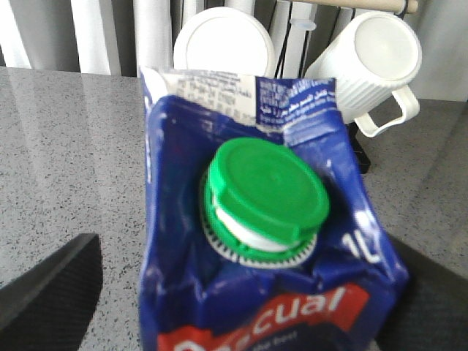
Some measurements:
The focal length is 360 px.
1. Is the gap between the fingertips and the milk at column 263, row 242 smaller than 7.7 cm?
yep
